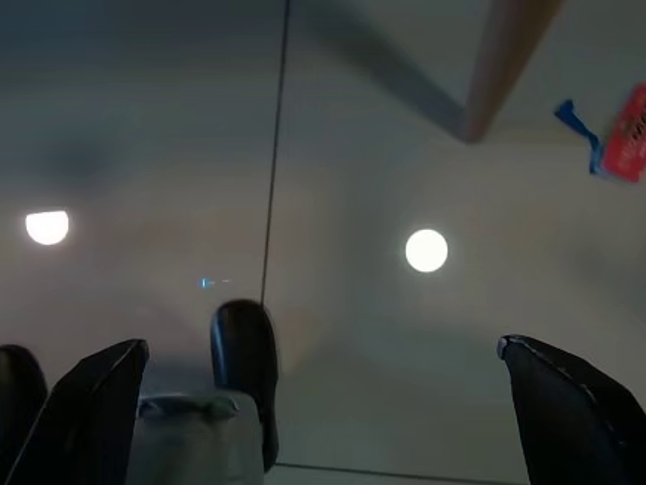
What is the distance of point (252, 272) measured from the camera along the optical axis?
0.662 meters

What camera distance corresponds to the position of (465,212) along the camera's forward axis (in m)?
0.664

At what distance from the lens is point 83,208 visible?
0.660m

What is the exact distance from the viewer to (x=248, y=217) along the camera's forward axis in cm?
66.1

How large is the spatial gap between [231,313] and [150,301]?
0.317ft

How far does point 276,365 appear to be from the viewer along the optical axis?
2.168 ft

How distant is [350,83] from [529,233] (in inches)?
9.96

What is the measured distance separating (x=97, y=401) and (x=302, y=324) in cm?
58.1

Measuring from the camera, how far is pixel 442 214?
0.664 m

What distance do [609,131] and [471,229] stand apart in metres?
0.176

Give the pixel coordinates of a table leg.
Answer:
(535, 18)

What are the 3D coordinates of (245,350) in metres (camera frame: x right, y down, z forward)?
(-0.085, 0.117, 0.636)

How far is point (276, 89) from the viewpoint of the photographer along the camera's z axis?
2.163 ft

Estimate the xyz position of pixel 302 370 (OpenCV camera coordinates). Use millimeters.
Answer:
(-23, 143, 666)

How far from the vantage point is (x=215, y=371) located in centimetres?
64.6
